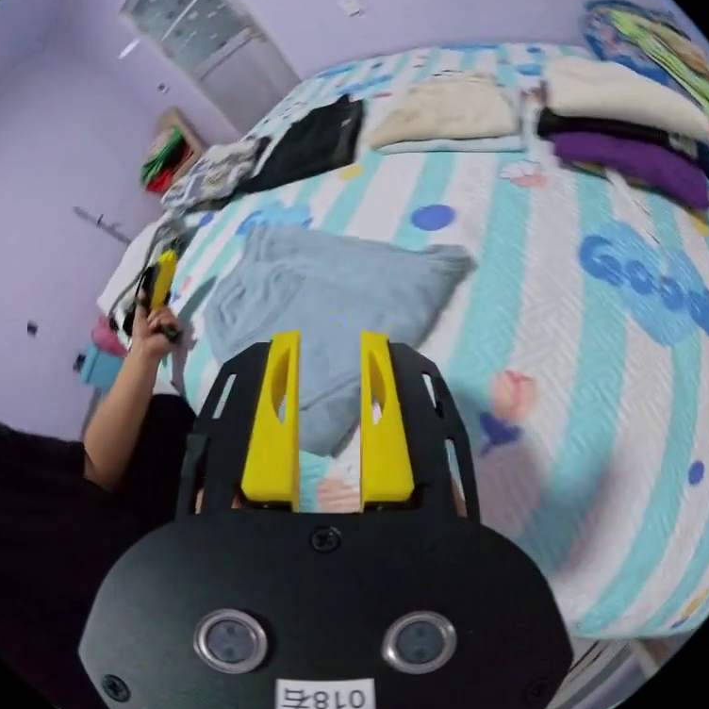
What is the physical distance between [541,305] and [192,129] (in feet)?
8.208

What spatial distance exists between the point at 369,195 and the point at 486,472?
1.460 feet

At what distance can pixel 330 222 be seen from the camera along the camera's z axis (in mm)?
433

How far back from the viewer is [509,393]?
239mm

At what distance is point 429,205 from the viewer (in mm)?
361

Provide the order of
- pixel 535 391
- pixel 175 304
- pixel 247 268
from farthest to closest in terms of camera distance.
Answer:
1. pixel 175 304
2. pixel 247 268
3. pixel 535 391

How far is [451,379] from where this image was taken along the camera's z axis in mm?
267

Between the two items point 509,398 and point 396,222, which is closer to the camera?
point 509,398

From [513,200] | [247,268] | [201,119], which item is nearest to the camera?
[513,200]

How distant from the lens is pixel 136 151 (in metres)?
1.331

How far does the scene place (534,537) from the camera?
18.0 cm

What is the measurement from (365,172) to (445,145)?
16.3 cm

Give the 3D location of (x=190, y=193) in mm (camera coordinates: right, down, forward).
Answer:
(-497, -491, 630)

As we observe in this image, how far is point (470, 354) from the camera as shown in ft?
0.879

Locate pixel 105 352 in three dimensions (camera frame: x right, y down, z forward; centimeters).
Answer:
(-229.6, 1.4, 180.1)

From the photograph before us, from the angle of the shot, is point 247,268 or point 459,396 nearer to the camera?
point 459,396

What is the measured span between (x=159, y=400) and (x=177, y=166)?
214.7 cm

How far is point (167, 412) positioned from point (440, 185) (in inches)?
24.47

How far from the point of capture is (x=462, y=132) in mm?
353

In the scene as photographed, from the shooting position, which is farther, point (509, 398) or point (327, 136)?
point (327, 136)

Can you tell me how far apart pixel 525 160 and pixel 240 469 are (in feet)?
1.704

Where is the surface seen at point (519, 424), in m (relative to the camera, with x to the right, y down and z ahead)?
(0.157, 0.067, 0.224)

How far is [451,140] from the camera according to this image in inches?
14.63
